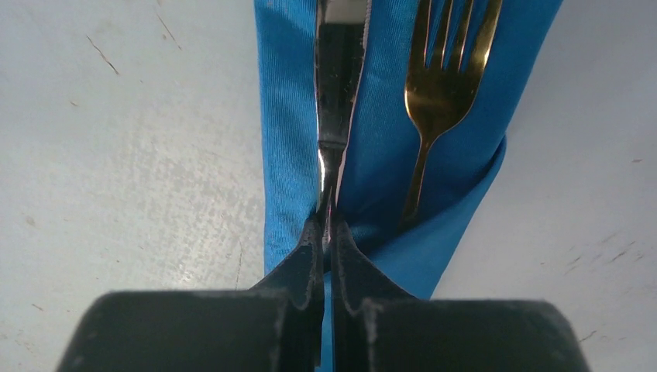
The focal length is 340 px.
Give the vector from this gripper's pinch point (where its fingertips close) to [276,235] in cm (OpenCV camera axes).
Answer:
(-2.4, 0.7, 1.0)

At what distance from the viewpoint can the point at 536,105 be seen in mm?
126

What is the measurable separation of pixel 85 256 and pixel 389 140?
0.584 feet

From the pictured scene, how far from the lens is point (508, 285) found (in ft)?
0.583

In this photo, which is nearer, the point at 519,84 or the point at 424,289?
the point at 519,84

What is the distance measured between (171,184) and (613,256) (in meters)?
0.217

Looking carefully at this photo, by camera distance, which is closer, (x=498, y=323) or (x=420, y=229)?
(x=498, y=323)

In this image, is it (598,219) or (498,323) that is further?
(598,219)

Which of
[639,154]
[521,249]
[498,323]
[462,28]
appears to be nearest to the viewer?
[498,323]

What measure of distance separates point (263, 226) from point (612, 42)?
0.512 feet

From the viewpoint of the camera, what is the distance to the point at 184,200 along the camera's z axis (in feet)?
0.523

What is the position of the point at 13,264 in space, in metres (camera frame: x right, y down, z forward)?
(-0.184, 0.045, 0.192)

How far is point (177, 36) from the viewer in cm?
11.9

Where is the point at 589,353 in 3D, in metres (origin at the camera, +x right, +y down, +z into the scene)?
(0.161, 0.105, 0.206)

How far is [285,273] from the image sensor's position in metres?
0.087

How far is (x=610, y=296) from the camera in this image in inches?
7.02

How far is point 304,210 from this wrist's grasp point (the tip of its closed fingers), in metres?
0.012

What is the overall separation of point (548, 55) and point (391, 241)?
9.2 centimetres

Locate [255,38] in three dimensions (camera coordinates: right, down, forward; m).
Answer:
(-0.027, -0.053, 0.118)

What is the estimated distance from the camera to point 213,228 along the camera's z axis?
0.551 ft

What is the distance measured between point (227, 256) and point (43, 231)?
99 millimetres

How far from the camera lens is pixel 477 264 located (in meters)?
0.171

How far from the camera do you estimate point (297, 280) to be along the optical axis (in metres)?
0.081

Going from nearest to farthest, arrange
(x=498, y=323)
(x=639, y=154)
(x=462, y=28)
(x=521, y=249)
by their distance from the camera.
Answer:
(x=498, y=323)
(x=462, y=28)
(x=639, y=154)
(x=521, y=249)

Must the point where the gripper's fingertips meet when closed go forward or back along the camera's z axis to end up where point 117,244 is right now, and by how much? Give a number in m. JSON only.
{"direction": "forward", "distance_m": 0.029}

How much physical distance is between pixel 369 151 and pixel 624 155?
0.104 m

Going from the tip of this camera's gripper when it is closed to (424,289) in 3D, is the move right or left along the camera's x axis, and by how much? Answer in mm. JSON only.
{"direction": "right", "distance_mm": 48}
